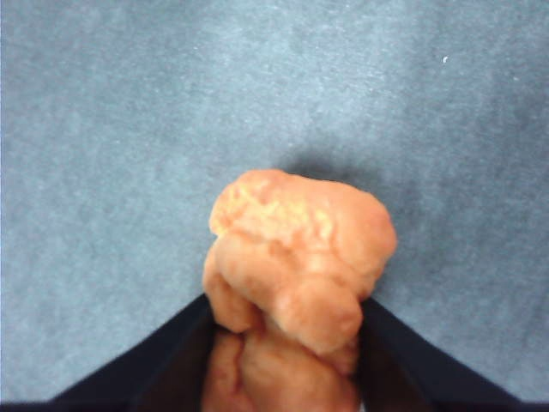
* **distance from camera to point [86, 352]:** 147 mm
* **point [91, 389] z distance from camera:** 70 mm
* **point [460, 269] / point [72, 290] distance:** 143 mm
